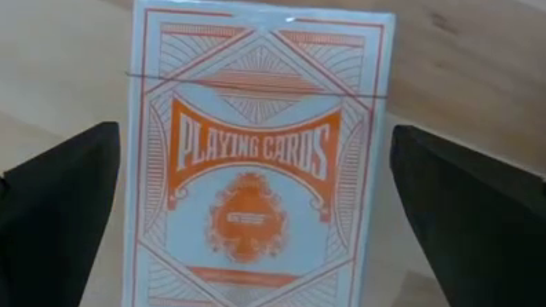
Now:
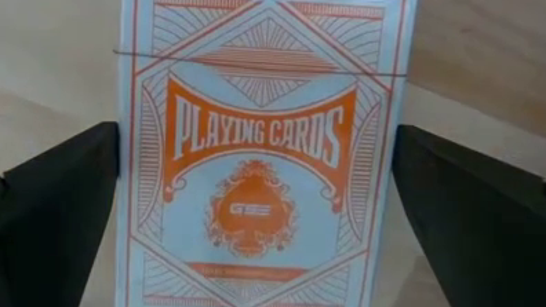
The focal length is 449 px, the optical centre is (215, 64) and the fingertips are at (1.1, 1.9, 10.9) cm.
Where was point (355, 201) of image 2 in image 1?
[341, 212]
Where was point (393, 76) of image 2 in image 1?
[374, 97]
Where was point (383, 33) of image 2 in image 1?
[364, 59]
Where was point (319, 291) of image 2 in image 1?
[310, 296]
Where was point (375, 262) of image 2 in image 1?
[362, 270]
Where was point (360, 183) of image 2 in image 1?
[346, 195]
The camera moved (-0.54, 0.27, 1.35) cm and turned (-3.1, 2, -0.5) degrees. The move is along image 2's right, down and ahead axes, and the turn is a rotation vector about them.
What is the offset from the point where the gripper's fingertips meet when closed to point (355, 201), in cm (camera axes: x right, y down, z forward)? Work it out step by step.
Same point in image 1: (341, 212)
Lens distortion: small
Corrected for the turn = (341, 212) rotated by (3.1, -2, 0.5) degrees = (321, 185)
Shift in x = 321 - 355 = -34 px
Pixels from centre = 321 - 215 = 106 px
Depth = (focal length × move right - pixels from centre × move ahead) / shift = (449 × (-0.54) - 106 × 1.35) / (-34) = (-242.46 - 143.1) / (-34) = -385.56 / (-34) = 11.3 cm
Right of the camera = (x - centre x) × depth / focal length = (355 - 215) × 11.3 / 449 = 3.5 cm
Down from the camera = (y - centre y) × depth / focal length = (201 - 64) × 11.3 / 449 = 3.4 cm
Offset = (right, down, depth) - fingertips = (3.5, 3.4, 11.3) - (1.1, 1.9, 10.9) = (2.4, 1.5, 0.4) cm
Between the fingers? maybe
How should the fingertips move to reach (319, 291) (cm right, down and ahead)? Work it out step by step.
Same point in image 1: (310, 296)
Lens distortion: small
Corrected for the turn = (310, 296) rotated by (3.1, -2, 0.5) degrees = (290, 265)
Shift in x = 290 - 319 = -29 px
Pixels from centre = 290 - 215 = 75 px
Depth = (focal length × move right - pixels from centre × move ahead) / shift = (449 × (-0.54) - 75 × 1.35) / (-29) = (-242.46 - 101.25) / (-29) = -343.71 / (-29) = 11.9 cm
Right of the camera = (x - centre x) × depth / focal length = (319 - 215) × 11.9 / 449 = 2.8 cm
Down from the camera = (y - centre y) × depth / focal length = (291 - 64) × 11.9 / 449 = 6.0 cm
Offset = (right, down, depth) - fingertips = (2.8, 6.0, 11.9) - (1.1, 1.9, 10.9) = (1.7, 4.1, 1.0) cm
Between the fingers? no
